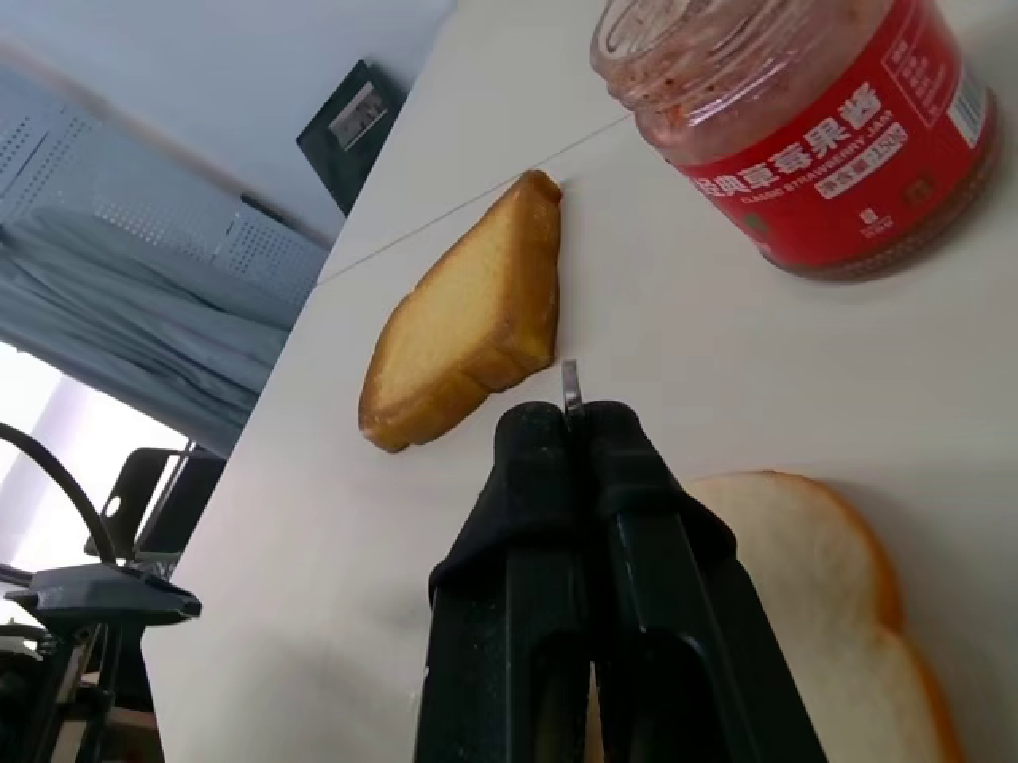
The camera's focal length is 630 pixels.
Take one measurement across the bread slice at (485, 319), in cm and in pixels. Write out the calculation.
Physical size: about 12.9 cm
Edge pixels: (369, 439), (559, 244)
Apparent size = sqrt((559 - 369)^2 + (439 - 244)^2) = 272 px
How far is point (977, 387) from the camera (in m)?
0.123
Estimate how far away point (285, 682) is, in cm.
29.7
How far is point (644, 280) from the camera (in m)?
0.222
